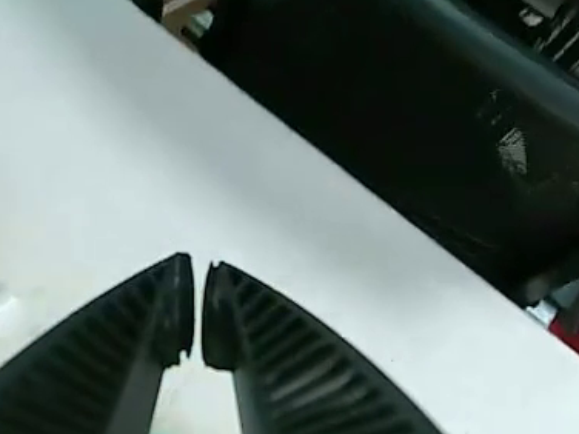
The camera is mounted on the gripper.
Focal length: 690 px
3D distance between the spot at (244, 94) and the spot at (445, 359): 263 mm.
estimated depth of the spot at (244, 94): 584 mm.
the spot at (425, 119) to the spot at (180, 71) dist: 208 mm.
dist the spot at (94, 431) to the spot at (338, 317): 425 mm.
